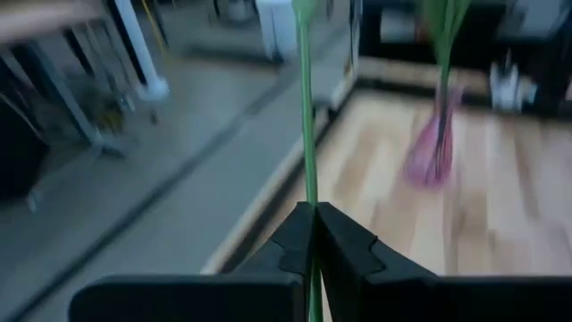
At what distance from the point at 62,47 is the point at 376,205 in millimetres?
4229

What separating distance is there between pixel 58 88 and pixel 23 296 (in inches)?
49.23

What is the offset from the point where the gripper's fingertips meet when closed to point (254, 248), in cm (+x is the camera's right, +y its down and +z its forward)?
(-5.5, 9.1, 26.7)

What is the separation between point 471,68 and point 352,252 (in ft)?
2.837

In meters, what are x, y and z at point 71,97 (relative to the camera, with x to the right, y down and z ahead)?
(-1.464, -0.448, 1.927)

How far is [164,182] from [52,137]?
1226mm

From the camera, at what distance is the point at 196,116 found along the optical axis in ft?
7.653

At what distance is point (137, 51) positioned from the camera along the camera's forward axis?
8.134ft

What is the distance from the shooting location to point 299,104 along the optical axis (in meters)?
2.366

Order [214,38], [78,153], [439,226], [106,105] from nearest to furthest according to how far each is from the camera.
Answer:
[439,226], [78,153], [106,105], [214,38]

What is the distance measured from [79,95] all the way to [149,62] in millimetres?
742

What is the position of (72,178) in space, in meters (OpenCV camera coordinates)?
(-1.389, 0.095, 1.844)

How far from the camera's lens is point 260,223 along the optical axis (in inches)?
15.70

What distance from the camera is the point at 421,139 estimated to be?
42.4 centimetres

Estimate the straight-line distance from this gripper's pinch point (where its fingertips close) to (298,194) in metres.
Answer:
0.338

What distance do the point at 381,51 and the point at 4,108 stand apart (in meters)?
2.101

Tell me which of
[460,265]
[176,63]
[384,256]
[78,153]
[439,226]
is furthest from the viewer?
[176,63]

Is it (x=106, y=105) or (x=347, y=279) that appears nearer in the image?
(x=347, y=279)

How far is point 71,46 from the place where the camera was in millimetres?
2767

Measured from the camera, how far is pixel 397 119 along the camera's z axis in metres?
0.582

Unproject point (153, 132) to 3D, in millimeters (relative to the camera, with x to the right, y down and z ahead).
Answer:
(-1027, -234, 2189)

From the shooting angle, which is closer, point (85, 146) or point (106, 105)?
point (85, 146)

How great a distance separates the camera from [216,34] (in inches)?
151.43

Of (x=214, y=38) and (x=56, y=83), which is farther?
(x=214, y=38)

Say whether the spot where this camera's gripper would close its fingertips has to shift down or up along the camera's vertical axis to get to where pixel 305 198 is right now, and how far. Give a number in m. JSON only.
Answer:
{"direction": "down", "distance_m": 0.033}

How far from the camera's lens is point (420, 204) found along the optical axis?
1.359ft

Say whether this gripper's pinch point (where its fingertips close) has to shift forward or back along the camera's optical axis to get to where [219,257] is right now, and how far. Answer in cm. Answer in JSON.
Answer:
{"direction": "forward", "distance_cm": 24.8}
